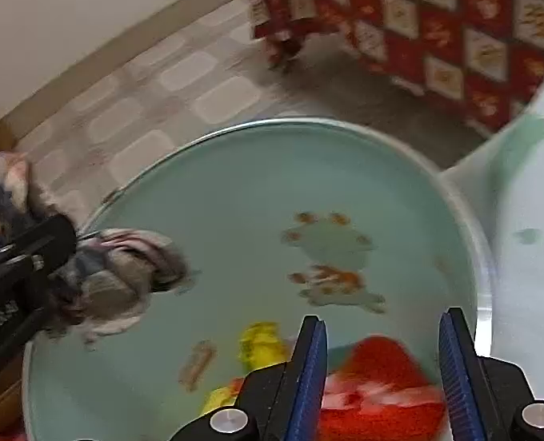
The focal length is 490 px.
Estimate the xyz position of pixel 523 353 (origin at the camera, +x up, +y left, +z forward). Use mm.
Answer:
(-42, -76, 134)

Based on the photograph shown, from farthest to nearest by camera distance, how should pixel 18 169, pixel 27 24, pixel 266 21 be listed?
pixel 27 24, pixel 266 21, pixel 18 169

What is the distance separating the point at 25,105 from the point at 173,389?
171.8 centimetres

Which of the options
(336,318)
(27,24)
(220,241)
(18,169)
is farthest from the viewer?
(27,24)

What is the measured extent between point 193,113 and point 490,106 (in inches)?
35.21

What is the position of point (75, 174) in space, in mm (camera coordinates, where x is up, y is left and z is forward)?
(132, 602, 1417)

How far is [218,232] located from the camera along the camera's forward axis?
30.6cm

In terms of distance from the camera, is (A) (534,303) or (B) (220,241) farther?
(B) (220,241)

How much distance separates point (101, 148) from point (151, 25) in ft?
2.062

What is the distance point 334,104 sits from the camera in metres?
1.224

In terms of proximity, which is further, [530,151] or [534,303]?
[530,151]

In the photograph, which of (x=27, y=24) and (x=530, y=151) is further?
(x=27, y=24)

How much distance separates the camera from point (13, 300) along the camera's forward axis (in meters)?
0.109

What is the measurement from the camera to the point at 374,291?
0.333 meters

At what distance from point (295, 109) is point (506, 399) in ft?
4.007

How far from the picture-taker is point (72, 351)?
24.3 cm

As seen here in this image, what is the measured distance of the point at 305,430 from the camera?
0.082 m

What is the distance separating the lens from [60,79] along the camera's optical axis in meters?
1.710

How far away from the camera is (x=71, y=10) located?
5.249 feet

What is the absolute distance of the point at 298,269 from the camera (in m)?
0.339

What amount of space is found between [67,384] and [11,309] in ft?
0.474

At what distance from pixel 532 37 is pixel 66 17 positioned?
1.604 metres

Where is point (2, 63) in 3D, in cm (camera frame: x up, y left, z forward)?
(54.4, 101.7, 155.4)
